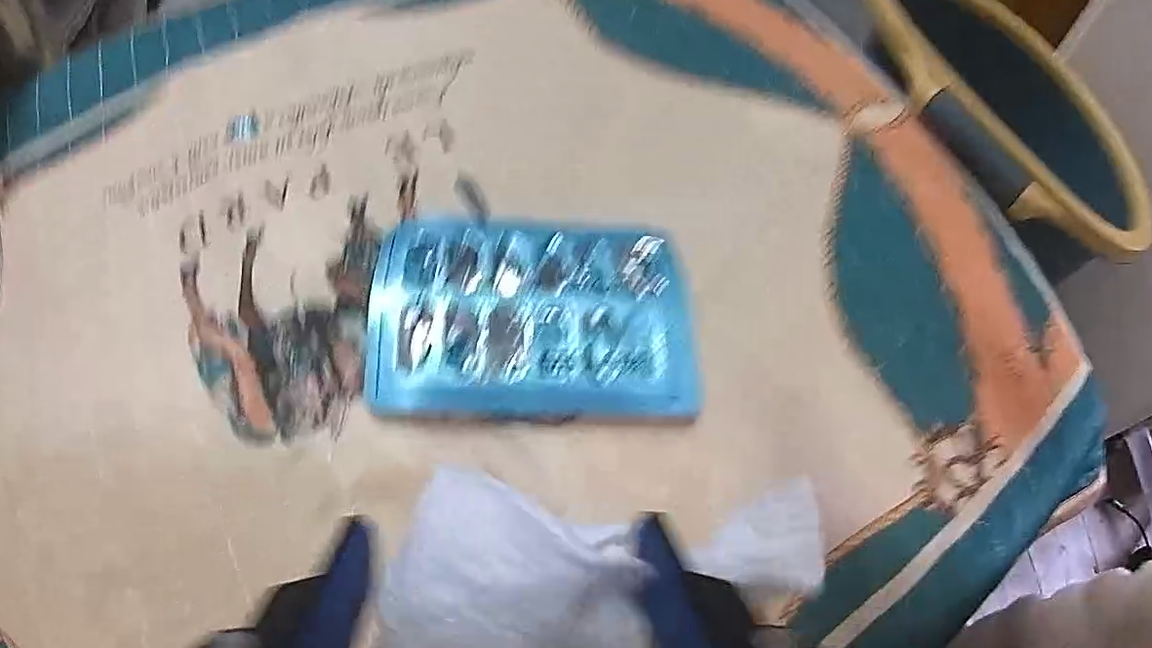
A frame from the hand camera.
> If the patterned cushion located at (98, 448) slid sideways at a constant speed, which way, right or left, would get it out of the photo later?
Right.
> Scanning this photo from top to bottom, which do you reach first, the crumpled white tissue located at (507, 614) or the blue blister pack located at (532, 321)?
The blue blister pack.
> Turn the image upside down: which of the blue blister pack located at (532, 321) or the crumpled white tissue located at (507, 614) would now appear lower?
The blue blister pack.
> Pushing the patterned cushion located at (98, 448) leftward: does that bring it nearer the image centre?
No.
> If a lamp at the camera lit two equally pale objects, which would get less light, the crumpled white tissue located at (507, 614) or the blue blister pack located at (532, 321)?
The blue blister pack.
